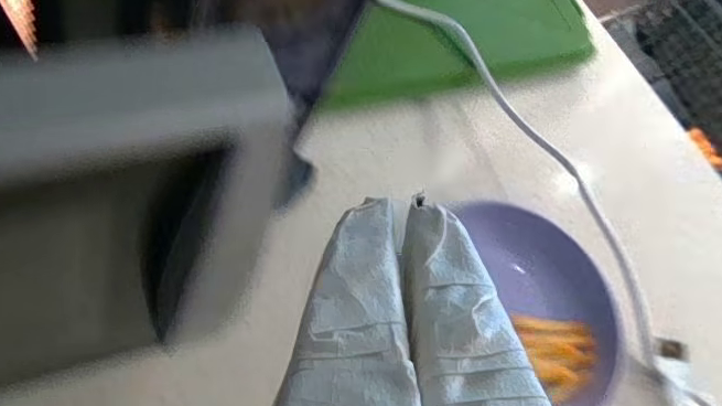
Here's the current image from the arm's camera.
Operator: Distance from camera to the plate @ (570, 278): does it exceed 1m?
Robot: No.
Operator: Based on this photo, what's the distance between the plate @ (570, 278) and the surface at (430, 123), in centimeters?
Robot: Best guess: 18.6cm.
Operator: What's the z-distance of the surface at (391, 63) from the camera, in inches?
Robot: Somewhere near 26.5in.
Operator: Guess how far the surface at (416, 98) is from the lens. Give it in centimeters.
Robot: It's about 67.4cm away.
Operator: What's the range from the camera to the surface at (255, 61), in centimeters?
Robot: Approximately 24.3cm.
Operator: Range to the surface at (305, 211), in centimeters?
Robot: The depth is 57.1cm.
